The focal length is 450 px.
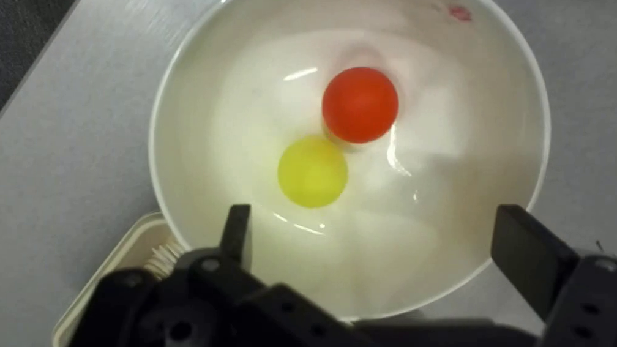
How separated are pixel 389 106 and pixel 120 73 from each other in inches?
6.20

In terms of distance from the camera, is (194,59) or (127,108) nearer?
(194,59)

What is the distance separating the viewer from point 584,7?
245mm

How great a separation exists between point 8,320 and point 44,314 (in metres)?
0.031

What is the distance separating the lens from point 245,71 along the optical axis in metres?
0.236

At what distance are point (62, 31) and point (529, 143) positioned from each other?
0.825ft

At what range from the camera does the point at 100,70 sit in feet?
0.847

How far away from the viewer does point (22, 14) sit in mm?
977

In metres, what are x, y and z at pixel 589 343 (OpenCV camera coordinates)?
(0.051, 0.031, 0.085)

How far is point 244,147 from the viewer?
0.841 feet

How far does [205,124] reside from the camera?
23.5 cm

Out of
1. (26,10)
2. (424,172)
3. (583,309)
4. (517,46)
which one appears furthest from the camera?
(26,10)

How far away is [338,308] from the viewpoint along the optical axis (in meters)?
0.238

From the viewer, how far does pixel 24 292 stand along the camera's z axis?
1.085ft

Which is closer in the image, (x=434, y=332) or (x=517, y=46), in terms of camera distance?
(x=434, y=332)

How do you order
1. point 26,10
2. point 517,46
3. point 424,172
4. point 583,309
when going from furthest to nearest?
point 26,10, point 424,172, point 517,46, point 583,309

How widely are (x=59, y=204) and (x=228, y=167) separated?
134 mm

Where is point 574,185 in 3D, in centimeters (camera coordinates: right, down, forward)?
(16.5, 0.7, 29.0)

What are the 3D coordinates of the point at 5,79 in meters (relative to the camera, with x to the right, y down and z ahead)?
(-0.731, -0.226, 1.040)

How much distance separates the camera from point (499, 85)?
8.14 inches

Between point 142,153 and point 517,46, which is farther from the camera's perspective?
point 142,153

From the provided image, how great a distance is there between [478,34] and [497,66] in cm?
1.8

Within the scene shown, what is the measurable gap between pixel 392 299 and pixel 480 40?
0.132 metres
